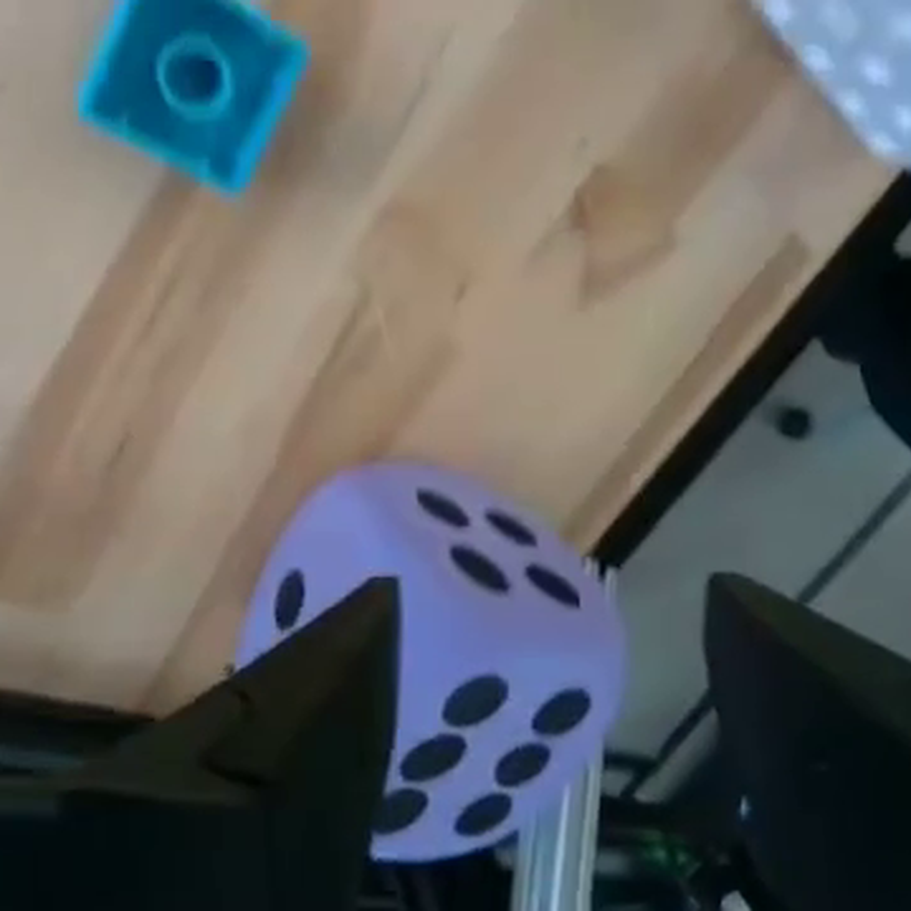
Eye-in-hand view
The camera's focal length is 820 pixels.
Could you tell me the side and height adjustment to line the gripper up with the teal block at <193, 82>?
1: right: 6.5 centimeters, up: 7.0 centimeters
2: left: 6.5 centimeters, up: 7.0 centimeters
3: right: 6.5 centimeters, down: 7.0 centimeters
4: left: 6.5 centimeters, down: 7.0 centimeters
2
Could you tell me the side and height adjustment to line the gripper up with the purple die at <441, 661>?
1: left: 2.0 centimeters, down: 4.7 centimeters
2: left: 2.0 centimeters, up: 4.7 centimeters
1
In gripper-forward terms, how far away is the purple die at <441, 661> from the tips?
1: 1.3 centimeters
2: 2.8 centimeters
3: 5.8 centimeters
3
